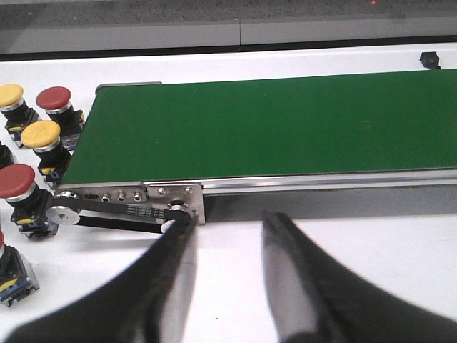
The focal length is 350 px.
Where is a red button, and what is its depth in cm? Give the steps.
Position in the image: (54, 98)
Endpoints: (36, 98), (69, 98)
Size in pixels = 69 − 36 = 33 px
Physical size ≈ 3.6 cm
Distance = focal length × physical size ÷ size in pixels = 350 × 3.6 ÷ 33 = 38.2 cm
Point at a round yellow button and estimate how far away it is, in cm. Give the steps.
Position in the image: (41, 133)
Endpoints: (21, 133), (59, 133)
Size in pixels = 59 − 21 = 38 px
Physical size ≈ 3.7 cm
Distance = focal length × physical size ÷ size in pixels = 350 × 3.7 ÷ 38 = 34.1 cm
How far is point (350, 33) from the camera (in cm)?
57.8
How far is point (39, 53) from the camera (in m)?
0.604
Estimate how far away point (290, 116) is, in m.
0.369
